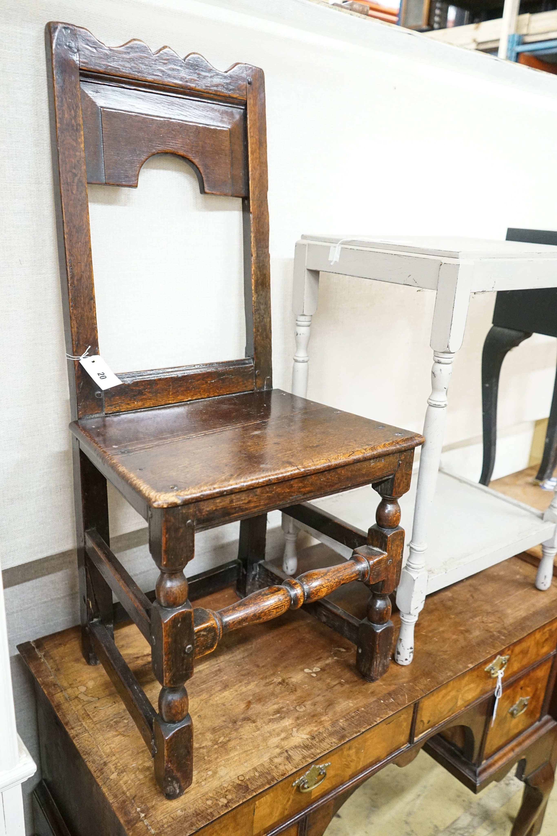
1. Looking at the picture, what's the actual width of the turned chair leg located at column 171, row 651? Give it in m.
Close to 0.055 m.
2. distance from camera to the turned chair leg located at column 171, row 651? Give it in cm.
It's about 112.9 cm away.
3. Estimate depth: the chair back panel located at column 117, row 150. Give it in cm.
129.6 cm, roughly.
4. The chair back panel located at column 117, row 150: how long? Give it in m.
I'd put the chair back panel located at column 117, row 150 at 0.539 m.
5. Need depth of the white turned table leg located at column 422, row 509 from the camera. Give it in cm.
That's 138.9 cm.
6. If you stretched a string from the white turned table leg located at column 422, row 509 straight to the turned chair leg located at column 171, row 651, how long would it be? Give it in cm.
Roughly 47.4 cm in a straight line.
